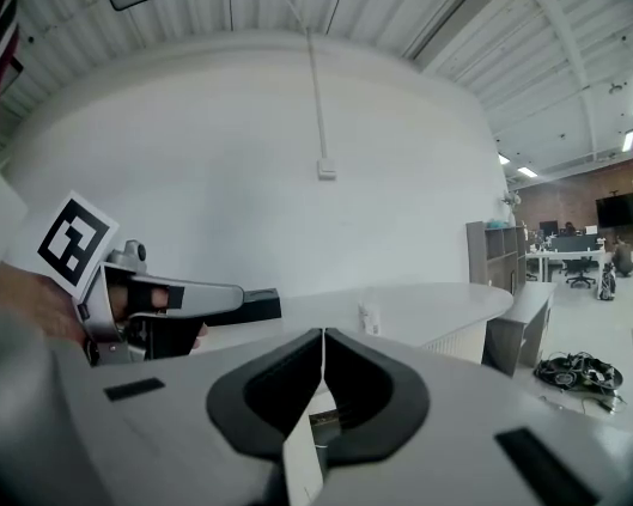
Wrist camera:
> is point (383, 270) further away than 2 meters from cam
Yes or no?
No.
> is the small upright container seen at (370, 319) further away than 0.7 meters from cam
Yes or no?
No.
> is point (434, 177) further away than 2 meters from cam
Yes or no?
No.
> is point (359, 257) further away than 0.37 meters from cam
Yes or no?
Yes.
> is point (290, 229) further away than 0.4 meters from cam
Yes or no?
Yes.
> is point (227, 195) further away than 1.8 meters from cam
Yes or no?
No.
